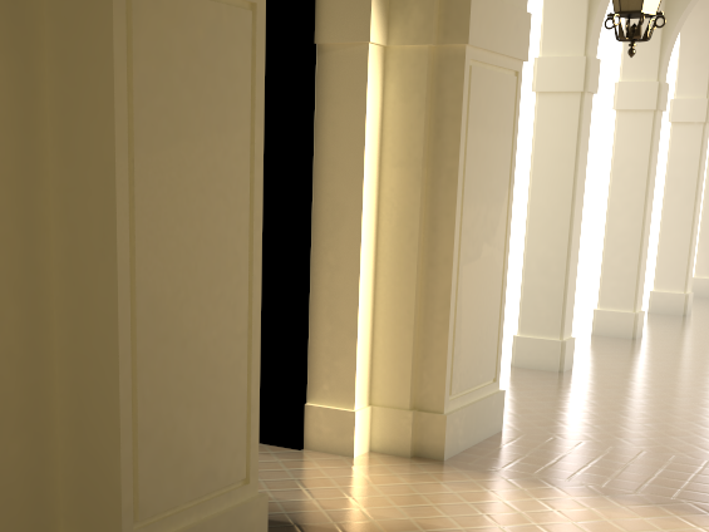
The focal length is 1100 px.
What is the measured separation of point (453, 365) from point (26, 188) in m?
5.09

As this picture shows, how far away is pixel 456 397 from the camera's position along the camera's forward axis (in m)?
10.2

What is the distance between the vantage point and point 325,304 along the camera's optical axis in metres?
9.97

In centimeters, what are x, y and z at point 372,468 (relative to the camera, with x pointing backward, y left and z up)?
(-952, -16, -177)

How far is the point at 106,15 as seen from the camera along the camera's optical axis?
5738 mm

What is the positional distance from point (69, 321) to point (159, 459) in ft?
3.08

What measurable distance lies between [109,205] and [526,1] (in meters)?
6.11

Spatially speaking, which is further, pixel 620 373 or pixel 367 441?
pixel 620 373

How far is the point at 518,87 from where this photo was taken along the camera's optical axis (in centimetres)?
1085

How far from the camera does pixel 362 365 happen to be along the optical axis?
9951 mm

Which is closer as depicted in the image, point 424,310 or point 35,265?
point 35,265

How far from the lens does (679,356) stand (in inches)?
647

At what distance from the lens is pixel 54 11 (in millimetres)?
5894

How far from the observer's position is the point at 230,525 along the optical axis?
682 cm

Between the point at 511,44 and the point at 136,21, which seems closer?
the point at 136,21

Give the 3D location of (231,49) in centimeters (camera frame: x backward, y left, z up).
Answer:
(-664, 71, 122)

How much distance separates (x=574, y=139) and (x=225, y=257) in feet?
28.8

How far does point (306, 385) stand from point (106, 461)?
4234 mm

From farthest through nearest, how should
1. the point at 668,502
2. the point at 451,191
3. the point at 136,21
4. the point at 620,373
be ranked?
the point at 620,373 → the point at 451,191 → the point at 668,502 → the point at 136,21

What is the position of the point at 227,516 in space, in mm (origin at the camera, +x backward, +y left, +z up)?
(-6787, 801, -1569)

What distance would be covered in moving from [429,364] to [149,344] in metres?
4.30

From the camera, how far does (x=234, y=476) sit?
6.92 m

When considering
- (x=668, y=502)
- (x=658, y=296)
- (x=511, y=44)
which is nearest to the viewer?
(x=668, y=502)
